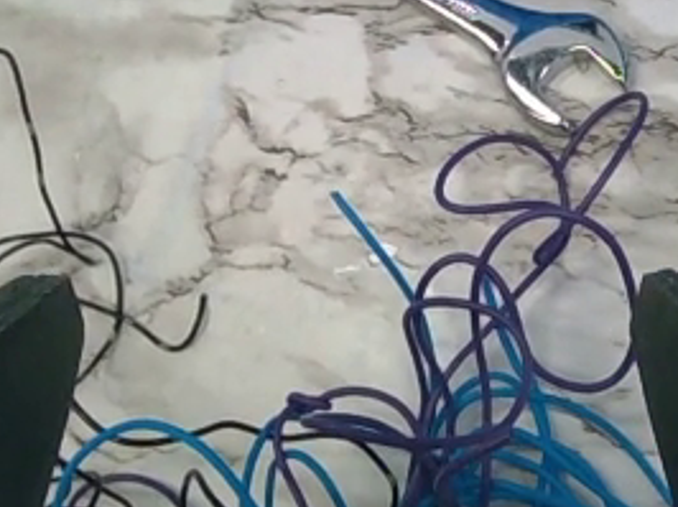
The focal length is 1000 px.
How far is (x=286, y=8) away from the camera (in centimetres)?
27.4

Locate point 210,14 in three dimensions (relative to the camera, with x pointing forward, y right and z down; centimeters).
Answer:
(28.3, -3.6, -6.8)

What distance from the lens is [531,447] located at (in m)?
0.220

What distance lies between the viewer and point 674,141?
0.226 m

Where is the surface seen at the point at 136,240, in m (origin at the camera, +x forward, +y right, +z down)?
(0.275, -0.055, -0.004)

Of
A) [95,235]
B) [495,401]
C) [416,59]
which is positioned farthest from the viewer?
[95,235]

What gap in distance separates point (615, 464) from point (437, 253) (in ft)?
0.208

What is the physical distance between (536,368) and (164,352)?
9.8cm

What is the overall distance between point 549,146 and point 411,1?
55 millimetres

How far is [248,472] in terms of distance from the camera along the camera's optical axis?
0.243m

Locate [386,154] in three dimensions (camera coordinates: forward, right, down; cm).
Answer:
(25.3, 1.2, -2.5)

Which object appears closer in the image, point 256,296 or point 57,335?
point 57,335

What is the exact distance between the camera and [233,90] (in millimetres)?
275

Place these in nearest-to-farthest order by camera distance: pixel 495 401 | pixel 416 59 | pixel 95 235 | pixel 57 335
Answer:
pixel 57 335
pixel 495 401
pixel 416 59
pixel 95 235

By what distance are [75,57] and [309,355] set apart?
0.120 metres

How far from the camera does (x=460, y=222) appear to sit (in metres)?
0.241

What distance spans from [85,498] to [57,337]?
134 mm

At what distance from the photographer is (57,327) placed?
14.3 cm

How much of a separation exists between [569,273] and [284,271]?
7.2 cm

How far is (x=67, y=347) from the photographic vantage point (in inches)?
5.78

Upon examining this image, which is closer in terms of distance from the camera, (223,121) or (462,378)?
(462,378)

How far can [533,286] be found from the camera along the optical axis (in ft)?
0.760

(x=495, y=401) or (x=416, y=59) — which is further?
(x=416, y=59)
